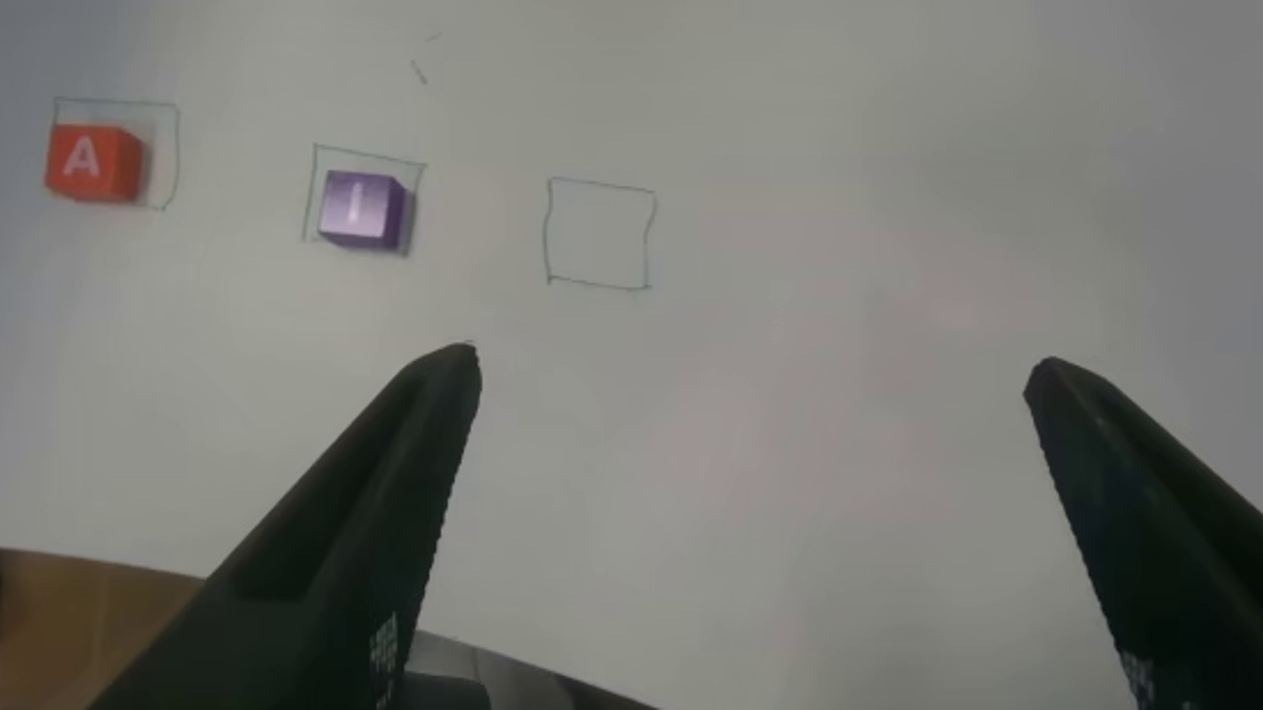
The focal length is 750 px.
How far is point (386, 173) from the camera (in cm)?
34.4
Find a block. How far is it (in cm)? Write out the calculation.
Pixel: (95, 150)
Opposite edges: (91, 201), (99, 126)
Apparent size = sqrt((99 - 91)**2 + (201 - 126)**2) = 75 px
Actual size ~ 3.3 cm
Distance from the camera = focal length * actual size / apparent size = 750 * 3.3 / 75 = 33.0 cm
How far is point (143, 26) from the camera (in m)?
0.347
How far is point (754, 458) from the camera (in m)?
0.336
